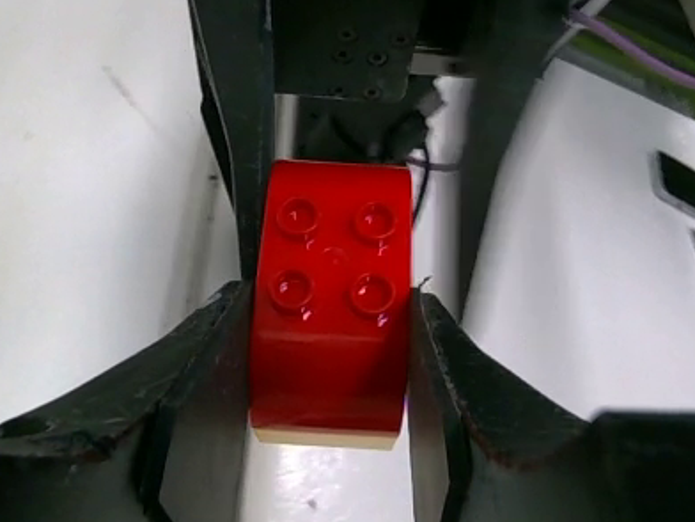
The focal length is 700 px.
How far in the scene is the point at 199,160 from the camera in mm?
544

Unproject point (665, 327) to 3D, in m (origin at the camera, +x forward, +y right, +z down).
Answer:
(0.696, 0.319, 0.066)

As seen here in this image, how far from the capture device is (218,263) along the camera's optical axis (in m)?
0.515

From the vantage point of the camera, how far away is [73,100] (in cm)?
51.8

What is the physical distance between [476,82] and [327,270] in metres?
0.055

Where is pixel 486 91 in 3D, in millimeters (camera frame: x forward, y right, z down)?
(155, 31, -38)

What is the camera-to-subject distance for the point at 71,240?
0.465 meters

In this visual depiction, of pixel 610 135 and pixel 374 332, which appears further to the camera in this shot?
pixel 610 135

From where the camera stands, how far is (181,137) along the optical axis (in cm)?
54.6

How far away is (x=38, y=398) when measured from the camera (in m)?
0.409

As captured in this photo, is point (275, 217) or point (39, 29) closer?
point (275, 217)

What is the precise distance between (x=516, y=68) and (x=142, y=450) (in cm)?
11.7

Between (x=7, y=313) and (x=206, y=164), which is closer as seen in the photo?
(x=7, y=313)

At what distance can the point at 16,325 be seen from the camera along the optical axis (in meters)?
0.423

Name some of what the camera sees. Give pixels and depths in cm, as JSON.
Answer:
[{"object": "red lego", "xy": [330, 293], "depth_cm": 14.2}]

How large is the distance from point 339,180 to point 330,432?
0.054 metres

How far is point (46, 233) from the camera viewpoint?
459 millimetres

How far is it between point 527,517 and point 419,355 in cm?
6.3
